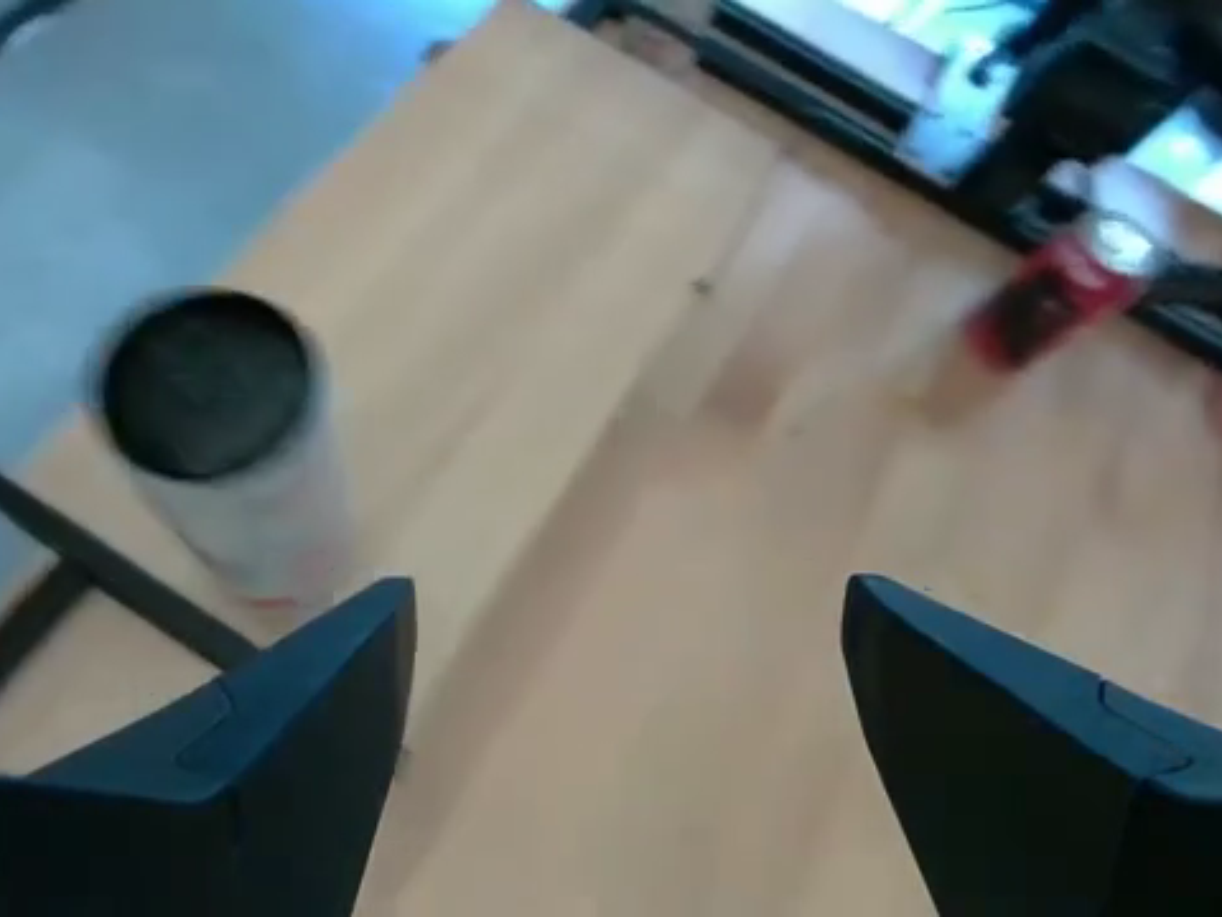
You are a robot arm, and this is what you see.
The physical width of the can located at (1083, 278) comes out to 60 millimetres.
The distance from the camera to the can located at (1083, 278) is 536 millimetres.
